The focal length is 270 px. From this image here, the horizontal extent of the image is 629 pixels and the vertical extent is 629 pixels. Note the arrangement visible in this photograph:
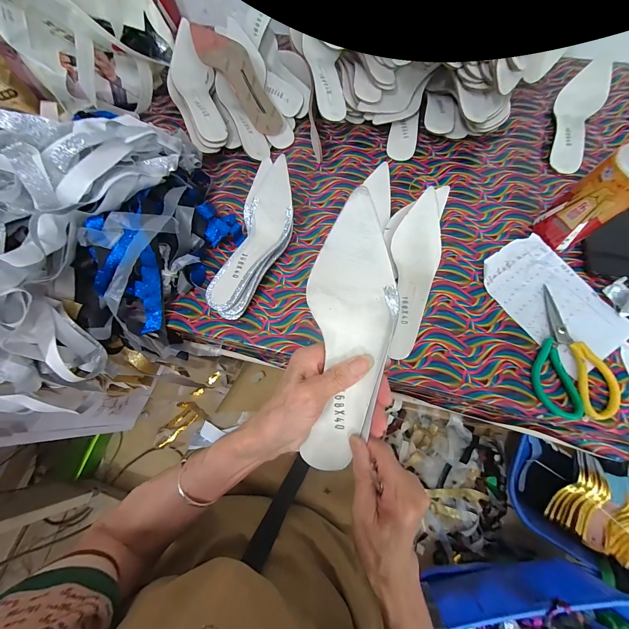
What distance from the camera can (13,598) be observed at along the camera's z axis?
198mm

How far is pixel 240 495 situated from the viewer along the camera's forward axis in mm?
401

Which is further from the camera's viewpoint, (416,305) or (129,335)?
(129,335)

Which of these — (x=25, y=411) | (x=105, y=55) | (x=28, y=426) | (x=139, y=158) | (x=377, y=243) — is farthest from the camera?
(x=28, y=426)

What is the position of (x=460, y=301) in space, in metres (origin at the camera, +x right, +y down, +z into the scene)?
(0.229, -0.021, 0.427)

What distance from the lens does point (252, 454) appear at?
241 mm

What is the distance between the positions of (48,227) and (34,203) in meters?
0.040

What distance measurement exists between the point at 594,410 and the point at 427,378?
21.7cm

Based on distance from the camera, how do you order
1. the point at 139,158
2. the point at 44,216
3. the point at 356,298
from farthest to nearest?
the point at 139,158
the point at 44,216
the point at 356,298

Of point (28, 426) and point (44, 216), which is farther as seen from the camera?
point (28, 426)

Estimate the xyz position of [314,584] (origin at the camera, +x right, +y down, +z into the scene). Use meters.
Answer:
(0.000, 0.317, 0.318)

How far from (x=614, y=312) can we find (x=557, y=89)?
0.494 m

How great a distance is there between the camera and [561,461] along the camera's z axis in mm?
881

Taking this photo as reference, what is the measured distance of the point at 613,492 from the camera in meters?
0.802

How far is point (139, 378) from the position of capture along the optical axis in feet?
2.078

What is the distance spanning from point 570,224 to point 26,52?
3.273ft

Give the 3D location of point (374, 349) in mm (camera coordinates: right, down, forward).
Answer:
(55, 33, 251)

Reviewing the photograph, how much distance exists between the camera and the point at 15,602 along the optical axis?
196 millimetres

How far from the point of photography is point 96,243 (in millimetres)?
400

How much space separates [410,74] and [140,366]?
80.5 centimetres

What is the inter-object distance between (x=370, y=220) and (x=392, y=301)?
69 millimetres

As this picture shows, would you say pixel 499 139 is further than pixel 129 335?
Yes

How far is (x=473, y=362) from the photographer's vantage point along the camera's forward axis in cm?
39.3
